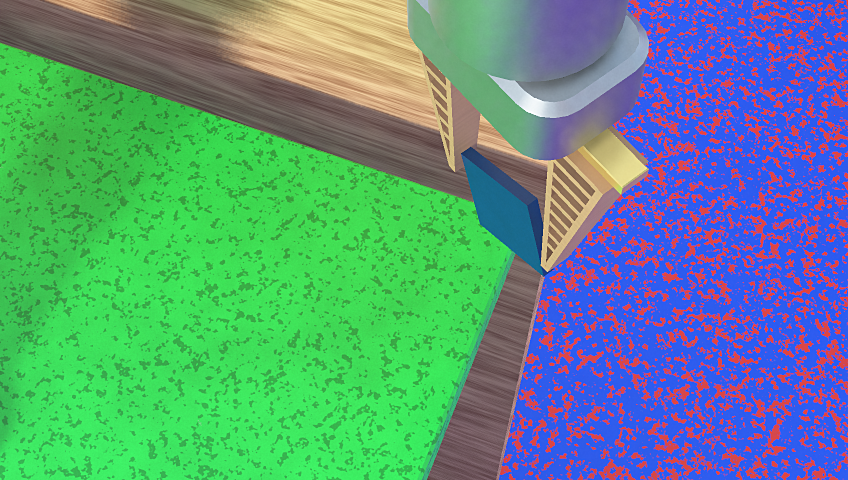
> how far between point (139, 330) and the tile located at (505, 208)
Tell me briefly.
The distance of point (139, 330) from the tile located at (505, 208) is about 229mm.
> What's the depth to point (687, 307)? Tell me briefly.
Relative to the camera, point (687, 307) sits at a depth of 1479mm.
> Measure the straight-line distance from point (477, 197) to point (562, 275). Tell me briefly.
A straight line from point (477, 197) to point (562, 275) would be 822mm long.
